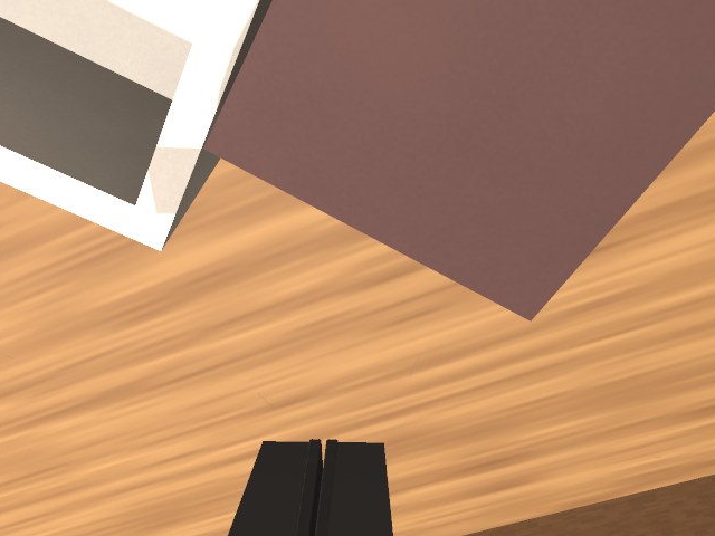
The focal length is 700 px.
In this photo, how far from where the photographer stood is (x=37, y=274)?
193mm

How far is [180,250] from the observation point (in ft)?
0.605

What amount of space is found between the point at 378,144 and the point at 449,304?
9.1 centimetres

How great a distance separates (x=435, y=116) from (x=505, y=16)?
0.64 inches

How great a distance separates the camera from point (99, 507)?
24.3cm

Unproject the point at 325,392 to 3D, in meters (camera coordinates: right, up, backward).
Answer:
(-0.009, -0.036, -0.206)

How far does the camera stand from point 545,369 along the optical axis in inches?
7.65

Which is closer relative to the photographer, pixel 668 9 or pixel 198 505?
pixel 668 9

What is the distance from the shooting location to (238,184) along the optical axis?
6.80 inches

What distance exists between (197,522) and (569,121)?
20.0cm

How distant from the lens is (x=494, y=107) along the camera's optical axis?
97mm

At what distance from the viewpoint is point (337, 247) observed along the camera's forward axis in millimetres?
179

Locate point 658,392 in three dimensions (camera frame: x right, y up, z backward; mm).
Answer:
(85, -35, -195)

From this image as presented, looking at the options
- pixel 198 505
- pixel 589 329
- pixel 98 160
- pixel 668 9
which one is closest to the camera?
pixel 668 9

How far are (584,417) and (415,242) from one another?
11.9 cm

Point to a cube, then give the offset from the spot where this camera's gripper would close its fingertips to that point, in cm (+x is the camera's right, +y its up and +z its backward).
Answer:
(485, 120), offset (2.3, 5.0, 0.5)

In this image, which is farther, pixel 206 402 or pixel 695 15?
pixel 206 402

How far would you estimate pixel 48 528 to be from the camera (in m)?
0.251
